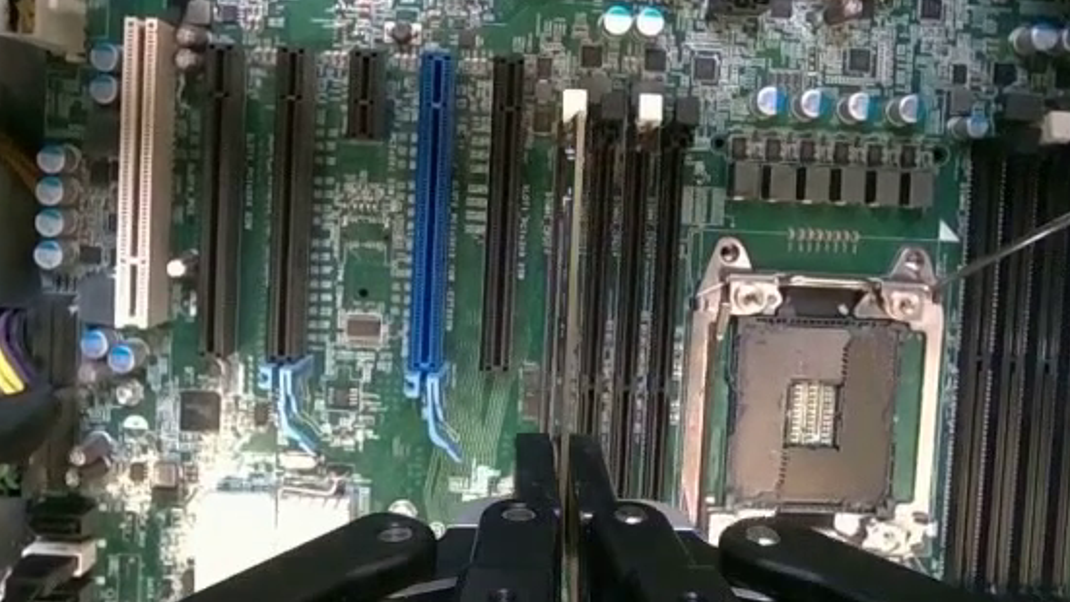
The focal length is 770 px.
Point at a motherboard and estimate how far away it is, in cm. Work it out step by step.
Position in the image: (408, 191)
Edges: (42, 267), (967, 225)
Size in the image = √((967 - 42)² + (267 - 225)²) = 926 px
Real size ≈ 27.0 cm
Depth = focal length · real size / size in the image = 770 · 27.0 / 926 = 22.5 cm
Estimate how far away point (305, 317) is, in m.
0.225
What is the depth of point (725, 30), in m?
0.224
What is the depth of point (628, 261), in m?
0.224
